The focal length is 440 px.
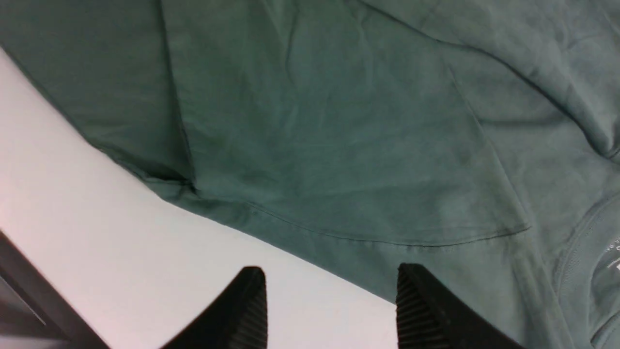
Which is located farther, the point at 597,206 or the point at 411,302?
the point at 597,206

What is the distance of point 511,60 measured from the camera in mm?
338

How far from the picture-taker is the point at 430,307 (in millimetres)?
90

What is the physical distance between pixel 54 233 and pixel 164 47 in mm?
159

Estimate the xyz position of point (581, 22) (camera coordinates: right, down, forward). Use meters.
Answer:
(0.201, -0.124, 0.339)

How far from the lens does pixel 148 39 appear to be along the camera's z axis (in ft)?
1.080

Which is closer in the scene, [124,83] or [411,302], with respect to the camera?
[411,302]

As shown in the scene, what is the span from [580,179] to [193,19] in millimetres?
318

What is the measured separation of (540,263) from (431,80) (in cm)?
16.2

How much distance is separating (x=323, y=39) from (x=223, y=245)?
17.3cm

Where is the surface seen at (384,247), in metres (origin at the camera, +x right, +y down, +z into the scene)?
(0.049, 0.049, 0.330)

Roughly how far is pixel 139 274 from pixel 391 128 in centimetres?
21.8

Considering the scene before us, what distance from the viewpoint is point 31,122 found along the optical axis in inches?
12.84

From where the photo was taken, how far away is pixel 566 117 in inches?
13.39

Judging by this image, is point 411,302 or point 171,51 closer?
point 411,302

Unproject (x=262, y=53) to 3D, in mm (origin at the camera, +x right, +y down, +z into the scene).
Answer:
(-43, -98, 332)

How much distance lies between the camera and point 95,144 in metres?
0.327

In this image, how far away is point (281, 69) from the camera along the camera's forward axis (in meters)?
0.332

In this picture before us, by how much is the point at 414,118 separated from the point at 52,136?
0.270 meters

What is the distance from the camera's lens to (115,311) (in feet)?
1.066

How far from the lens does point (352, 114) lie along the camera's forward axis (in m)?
0.333
